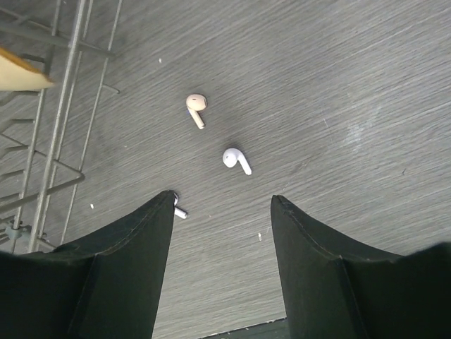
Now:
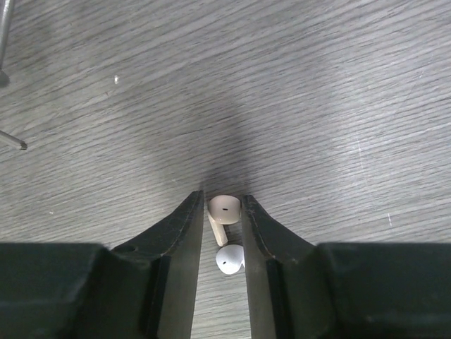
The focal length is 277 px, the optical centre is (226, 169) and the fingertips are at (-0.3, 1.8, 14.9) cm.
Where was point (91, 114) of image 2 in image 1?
[147, 81]
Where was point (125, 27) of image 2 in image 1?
[163, 31]
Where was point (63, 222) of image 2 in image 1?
[132, 151]
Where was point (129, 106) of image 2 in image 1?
[167, 74]
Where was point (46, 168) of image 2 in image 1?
[123, 118]
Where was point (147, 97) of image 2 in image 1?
[177, 67]
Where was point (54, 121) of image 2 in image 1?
[127, 89]
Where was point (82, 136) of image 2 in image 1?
[143, 95]
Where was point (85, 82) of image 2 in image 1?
[144, 64]
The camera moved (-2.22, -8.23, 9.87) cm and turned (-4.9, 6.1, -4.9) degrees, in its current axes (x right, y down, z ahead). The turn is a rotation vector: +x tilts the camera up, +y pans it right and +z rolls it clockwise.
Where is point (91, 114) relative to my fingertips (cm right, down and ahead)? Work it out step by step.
In image 1: (147, 81)
Lens distortion: small
Without the rotation = (147, 81) rotated by (4.9, -6.1, 4.9) degrees = (120, 42)
Parallax in y = 42 - 114 = -72 px
Pixels from centre = 42 - 169 = -127 px
Depth = (focal length * move down - pixels from centre * move ahead) / parallax = (277 * (-8.23) - (-127) * 9.87) / (-72) = (-2279.71 - (-1253.49)) / (-72) = -1026.22 / (-72) = 14.3 cm
Right of the camera = (x - centre x) * depth / focal length = (91 - 226) * 14.3 / 277 = -7.0 cm
Down from the camera = (y - centre y) * depth / focal length = (114 - 169) * 14.3 / 277 = -2.8 cm
From the fingertips = (right, down, depth) - fingertips = (-7.0, -2.8, 14.3) - (-0.3, 1.8, 14.9) = (-6.7, -4.6, -0.6) cm
Between the fingers? no
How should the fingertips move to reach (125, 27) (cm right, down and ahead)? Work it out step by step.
In image 1: (163, 31)
Lens distortion: small
Without the rotation = (163, 31) rotated by (4.9, -6.1, 4.9) degrees = (141, -11)
Parallax in y = -11 - 27 = -38 px
Pixels from centre = -11 - 169 = -180 px
Depth = (focal length * move down - pixels from centre * move ahead) / parallax = (277 * (-8.23) - (-180) * 9.87) / (-38) = (-2279.71 - (-1776.6)) / (-38) = -503.11 / (-38) = 13.2 cm
Right of the camera = (x - centre x) * depth / focal length = (125 - 226) * 13.2 / 277 = -4.8 cm
Down from the camera = (y - centre y) * depth / focal length = (27 - 169) * 13.2 / 277 = -6.8 cm
From the fingertips = (right, down, depth) - fingertips = (-4.8, -6.8, 13.2) - (-0.3, 1.8, 14.9) = (-4.5, -8.6, -1.7) cm
Between the fingers? no
